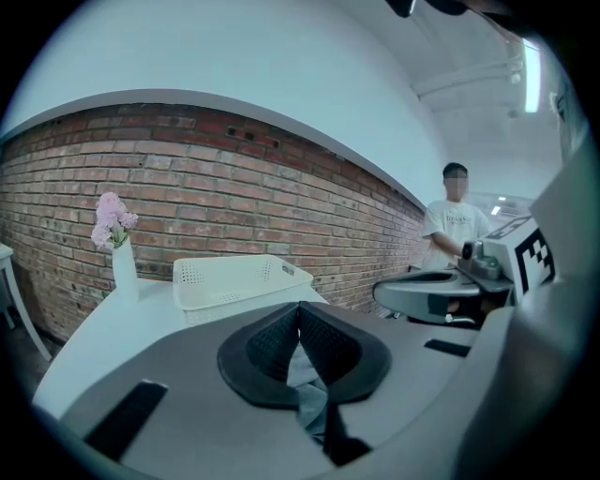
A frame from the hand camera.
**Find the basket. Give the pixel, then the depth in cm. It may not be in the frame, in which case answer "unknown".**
(x=234, y=282), 47.5 cm

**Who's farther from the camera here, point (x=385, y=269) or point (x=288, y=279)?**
point (x=385, y=269)

